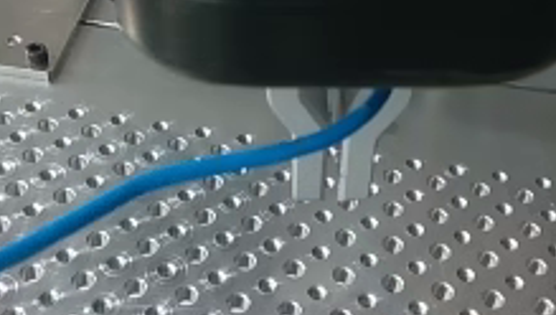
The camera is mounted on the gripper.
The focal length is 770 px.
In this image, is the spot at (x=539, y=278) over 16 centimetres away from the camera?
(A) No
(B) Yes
(B) Yes
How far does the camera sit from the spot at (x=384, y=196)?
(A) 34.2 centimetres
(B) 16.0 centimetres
(A) 34.2 centimetres
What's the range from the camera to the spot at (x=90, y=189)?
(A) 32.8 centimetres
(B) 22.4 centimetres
(A) 32.8 centimetres
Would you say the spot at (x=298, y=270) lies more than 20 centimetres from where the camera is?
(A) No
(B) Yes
(B) Yes
